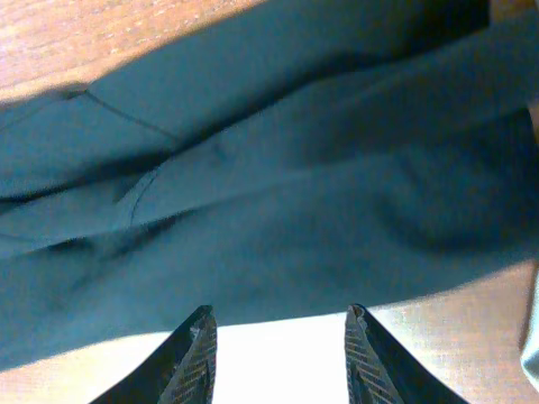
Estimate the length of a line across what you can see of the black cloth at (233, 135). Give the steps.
Physical size ≈ 15.0 cm
Edges: (212, 26), (268, 318)
Size in pixels = √((268 − 212)² + (318 − 26)²) = 297 px
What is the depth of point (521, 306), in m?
0.163
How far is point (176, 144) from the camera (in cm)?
19.3
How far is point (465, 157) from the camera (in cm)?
15.2
